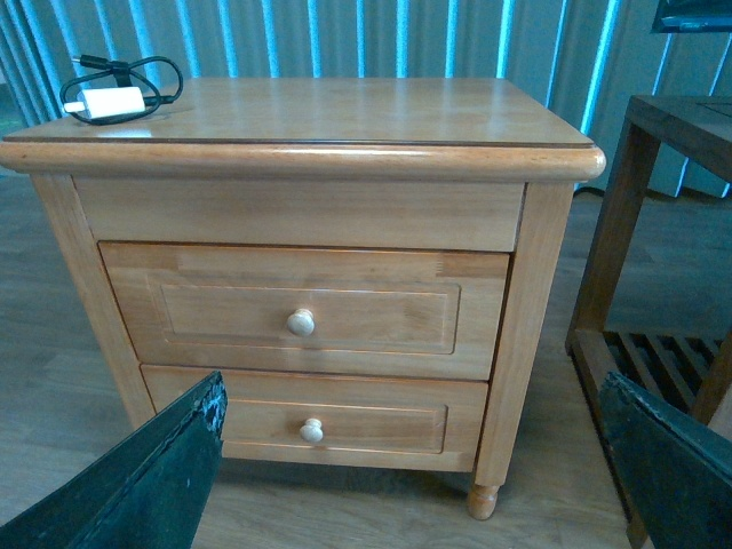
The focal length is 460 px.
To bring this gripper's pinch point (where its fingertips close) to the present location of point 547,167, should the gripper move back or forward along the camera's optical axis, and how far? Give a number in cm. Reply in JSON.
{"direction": "forward", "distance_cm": 23.4}

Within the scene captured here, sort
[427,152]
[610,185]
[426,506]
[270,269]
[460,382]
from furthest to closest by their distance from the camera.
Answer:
[610,185]
[426,506]
[460,382]
[270,269]
[427,152]

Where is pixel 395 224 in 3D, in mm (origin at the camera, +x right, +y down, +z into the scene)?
(23, -46, 378)

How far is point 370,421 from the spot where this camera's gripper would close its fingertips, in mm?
426

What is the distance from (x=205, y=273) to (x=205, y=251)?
0.080 ft

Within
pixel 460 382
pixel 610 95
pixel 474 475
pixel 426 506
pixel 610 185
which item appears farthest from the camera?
pixel 610 95

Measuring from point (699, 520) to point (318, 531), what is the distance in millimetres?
607

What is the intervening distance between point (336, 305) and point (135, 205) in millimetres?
195

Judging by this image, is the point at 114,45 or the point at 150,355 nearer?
the point at 150,355

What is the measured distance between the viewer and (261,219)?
38.5 centimetres

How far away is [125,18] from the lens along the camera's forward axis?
1509 mm

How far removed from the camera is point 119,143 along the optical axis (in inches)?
14.06

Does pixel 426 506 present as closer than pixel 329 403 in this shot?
No

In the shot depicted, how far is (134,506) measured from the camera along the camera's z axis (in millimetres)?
65

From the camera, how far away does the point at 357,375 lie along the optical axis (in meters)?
0.473

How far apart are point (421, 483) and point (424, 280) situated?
382 millimetres

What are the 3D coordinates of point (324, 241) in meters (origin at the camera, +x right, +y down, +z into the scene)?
(-0.037, -0.033, 0.393)

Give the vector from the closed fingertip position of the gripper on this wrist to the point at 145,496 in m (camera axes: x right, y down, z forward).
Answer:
(-0.041, 0.010, -0.033)

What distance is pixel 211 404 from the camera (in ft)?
0.290

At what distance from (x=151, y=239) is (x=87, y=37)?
160.2cm

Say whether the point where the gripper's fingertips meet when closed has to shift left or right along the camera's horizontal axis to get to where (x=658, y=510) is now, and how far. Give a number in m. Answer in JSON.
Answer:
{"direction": "right", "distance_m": 0.045}

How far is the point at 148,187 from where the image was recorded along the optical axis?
0.376 metres

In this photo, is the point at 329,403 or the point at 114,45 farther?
the point at 114,45

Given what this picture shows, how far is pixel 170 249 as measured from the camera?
1.338 ft

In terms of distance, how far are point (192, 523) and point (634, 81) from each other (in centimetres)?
173.2

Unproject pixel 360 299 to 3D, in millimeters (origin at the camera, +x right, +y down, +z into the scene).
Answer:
(-6, 17, 418)

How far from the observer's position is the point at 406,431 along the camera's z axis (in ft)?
1.674
